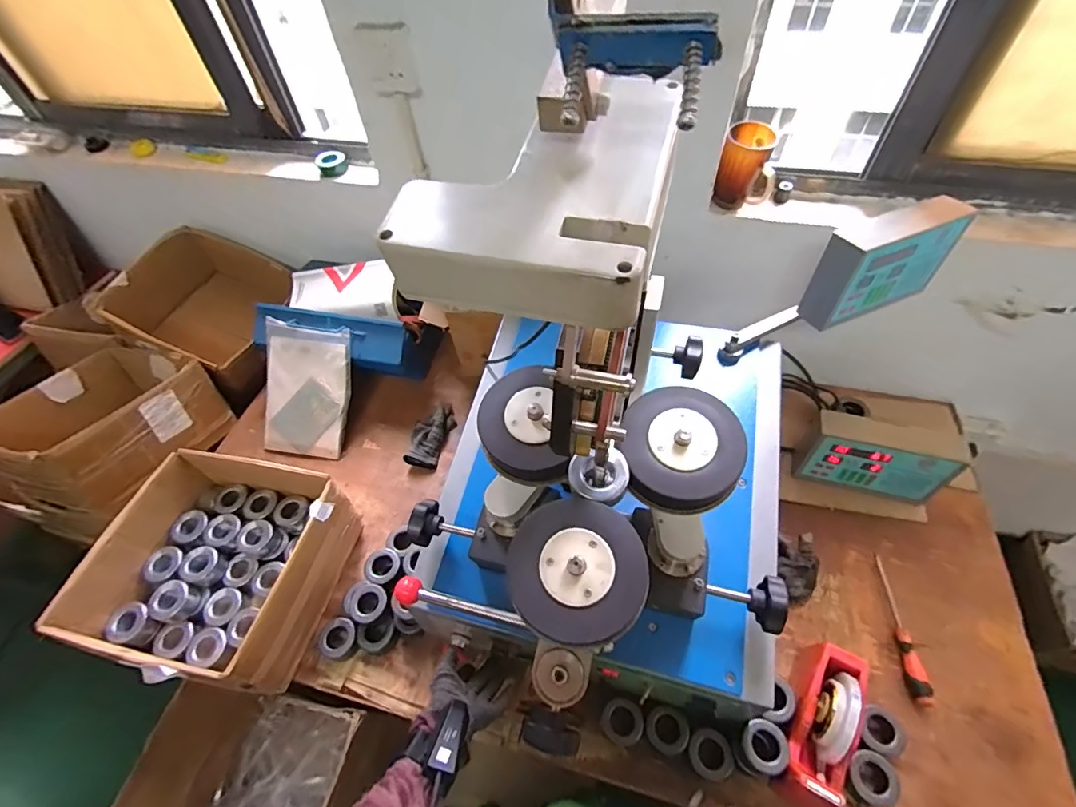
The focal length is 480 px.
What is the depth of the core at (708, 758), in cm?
67.8
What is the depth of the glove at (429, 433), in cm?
103.7
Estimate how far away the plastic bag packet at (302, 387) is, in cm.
102.7
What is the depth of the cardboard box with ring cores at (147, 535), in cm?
80.5
